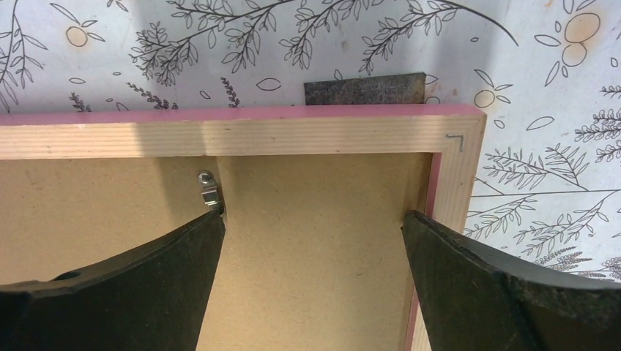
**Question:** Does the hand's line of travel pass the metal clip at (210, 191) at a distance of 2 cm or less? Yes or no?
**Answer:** No

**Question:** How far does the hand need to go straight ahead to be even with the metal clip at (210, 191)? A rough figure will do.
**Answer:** 1 cm

